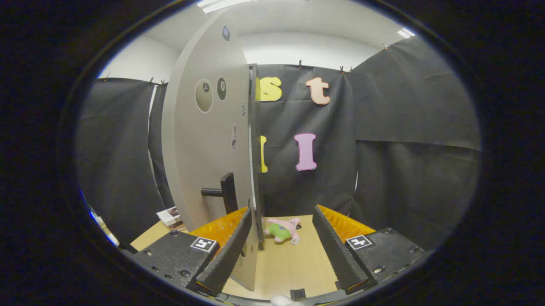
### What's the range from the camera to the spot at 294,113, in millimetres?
989 millimetres.

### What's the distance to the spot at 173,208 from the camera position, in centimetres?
70.6 centimetres.

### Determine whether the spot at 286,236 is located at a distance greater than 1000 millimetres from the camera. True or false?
False.

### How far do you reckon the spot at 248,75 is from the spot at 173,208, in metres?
1.064 metres.

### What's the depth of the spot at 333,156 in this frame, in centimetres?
101.6 centimetres.

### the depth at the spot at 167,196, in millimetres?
933 millimetres.

